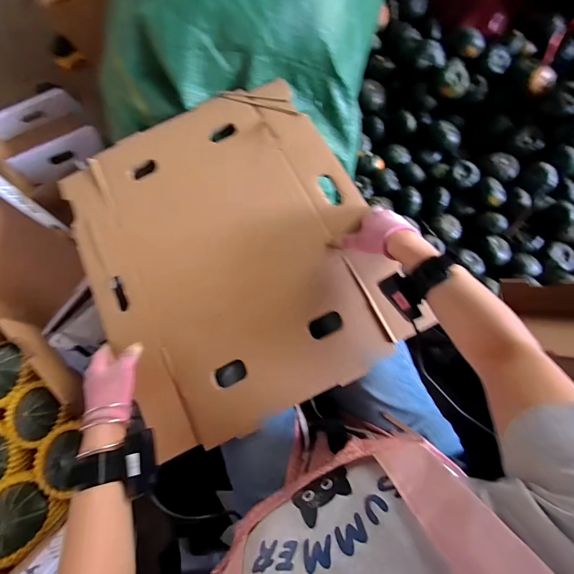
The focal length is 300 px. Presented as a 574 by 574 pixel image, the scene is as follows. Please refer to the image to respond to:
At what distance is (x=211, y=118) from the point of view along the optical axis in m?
0.62

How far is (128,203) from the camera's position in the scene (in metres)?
0.57

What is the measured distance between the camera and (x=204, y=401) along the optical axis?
477 millimetres

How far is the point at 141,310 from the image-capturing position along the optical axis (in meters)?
0.53

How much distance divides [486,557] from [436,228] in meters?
0.89

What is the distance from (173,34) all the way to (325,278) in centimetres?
52.6

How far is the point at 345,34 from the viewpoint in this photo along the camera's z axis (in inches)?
25.27

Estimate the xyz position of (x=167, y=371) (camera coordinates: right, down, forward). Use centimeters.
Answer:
(-19.3, 13.7, 49.3)

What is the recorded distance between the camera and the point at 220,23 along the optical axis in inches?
21.77

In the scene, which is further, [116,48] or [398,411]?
[116,48]

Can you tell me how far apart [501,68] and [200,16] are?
0.86m

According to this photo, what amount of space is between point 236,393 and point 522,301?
101.1cm

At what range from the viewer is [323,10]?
57.5cm

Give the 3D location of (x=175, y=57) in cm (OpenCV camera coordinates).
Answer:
(-21.3, -43.6, 57.7)

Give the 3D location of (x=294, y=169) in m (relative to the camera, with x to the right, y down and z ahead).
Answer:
(0.014, -0.216, 0.561)

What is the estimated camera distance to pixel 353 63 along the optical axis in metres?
0.70

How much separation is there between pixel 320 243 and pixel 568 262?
2.566 feet

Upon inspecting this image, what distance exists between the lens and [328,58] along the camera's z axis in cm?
61.8

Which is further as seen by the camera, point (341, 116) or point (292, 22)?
point (341, 116)

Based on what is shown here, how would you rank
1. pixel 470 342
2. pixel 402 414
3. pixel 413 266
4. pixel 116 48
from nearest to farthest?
pixel 470 342 < pixel 413 266 < pixel 402 414 < pixel 116 48

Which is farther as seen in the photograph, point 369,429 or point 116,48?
point 116,48

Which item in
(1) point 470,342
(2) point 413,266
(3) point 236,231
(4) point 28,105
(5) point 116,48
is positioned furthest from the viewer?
(4) point 28,105

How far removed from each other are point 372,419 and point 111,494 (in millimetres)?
368
